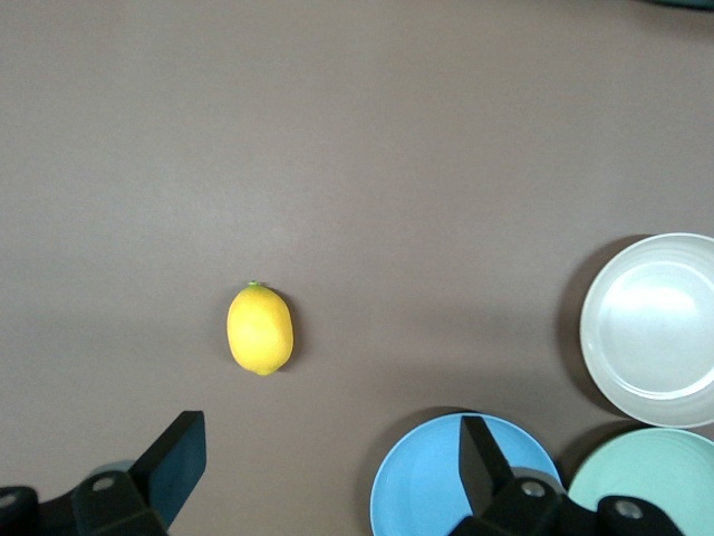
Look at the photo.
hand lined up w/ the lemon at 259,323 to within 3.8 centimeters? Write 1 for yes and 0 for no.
0

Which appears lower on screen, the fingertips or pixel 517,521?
Pixel 517,521.

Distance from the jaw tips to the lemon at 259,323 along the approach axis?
Roughly 9.7 inches.

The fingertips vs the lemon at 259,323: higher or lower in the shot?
Lower.

